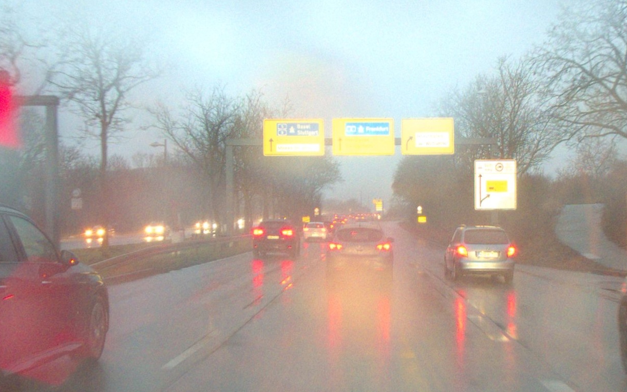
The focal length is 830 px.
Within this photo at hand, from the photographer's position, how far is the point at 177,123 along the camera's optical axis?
155 ft

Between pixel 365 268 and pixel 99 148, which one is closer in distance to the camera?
pixel 365 268

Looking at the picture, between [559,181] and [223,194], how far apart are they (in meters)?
19.1

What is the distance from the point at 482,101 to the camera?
154ft

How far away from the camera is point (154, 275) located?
78.2ft

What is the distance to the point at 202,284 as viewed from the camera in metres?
47.0

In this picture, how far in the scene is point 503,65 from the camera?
1828 inches

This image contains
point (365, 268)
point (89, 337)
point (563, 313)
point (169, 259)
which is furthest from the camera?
point (563, 313)

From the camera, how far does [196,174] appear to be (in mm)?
47262

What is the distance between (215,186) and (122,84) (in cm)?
1303

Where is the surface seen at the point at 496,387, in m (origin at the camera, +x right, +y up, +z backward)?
(10.36, -10.32, -46.06)

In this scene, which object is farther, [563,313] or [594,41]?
[563,313]

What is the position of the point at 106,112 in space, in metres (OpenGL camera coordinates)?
(-8.32, 3.17, -34.17)

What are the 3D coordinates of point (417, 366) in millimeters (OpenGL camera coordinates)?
(5893, -9231, -46774)

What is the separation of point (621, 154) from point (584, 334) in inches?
383

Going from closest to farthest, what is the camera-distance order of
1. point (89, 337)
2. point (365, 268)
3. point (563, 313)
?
1. point (89, 337)
2. point (365, 268)
3. point (563, 313)

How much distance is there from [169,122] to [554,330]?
28040mm

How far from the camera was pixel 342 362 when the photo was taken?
47.0m

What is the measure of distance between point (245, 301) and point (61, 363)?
3943 cm

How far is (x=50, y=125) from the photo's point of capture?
3304 centimetres

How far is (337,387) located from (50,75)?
2732 centimetres

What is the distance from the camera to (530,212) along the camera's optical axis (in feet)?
153

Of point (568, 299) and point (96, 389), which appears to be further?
point (568, 299)
